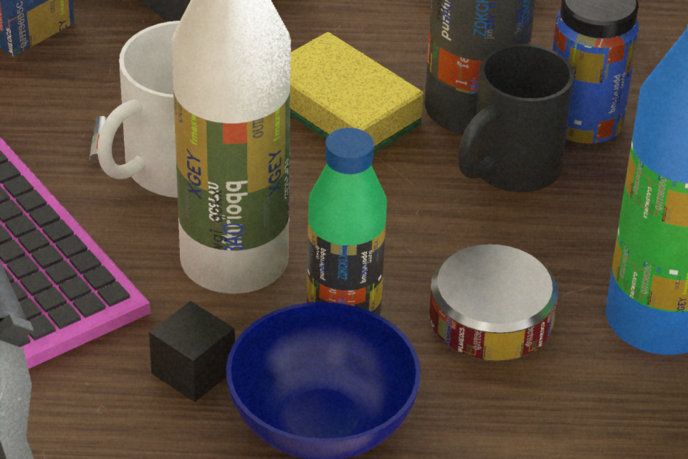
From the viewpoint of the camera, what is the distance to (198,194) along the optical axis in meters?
1.326

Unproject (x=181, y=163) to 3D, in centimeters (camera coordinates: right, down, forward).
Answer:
(-10.7, -4.3, 132.4)

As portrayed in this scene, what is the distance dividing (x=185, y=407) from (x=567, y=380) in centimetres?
25.2

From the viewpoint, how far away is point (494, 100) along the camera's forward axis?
4.657ft

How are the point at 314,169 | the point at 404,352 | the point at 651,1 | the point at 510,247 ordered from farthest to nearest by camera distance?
1. the point at 651,1
2. the point at 314,169
3. the point at 510,247
4. the point at 404,352

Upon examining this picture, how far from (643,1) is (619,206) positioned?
10.27 inches

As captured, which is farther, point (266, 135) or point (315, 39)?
point (315, 39)

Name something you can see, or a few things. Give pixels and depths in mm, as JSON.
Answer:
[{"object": "sponge", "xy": [350, 92], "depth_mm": 1495}, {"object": "can", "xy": [492, 303], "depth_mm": 1326}]

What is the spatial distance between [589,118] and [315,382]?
1.051 feet

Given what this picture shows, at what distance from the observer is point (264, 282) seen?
1.379m

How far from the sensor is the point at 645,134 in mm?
1245

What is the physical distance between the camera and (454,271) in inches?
53.08

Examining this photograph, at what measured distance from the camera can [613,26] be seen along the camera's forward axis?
143.0cm

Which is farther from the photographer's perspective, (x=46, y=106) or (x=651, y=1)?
(x=651, y=1)

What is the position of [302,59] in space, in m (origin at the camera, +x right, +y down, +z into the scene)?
(-0.032, -0.129, 1.523)

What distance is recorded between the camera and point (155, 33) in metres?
1.451

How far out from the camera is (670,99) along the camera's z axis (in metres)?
1.222

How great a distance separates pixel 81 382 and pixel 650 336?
0.377 m
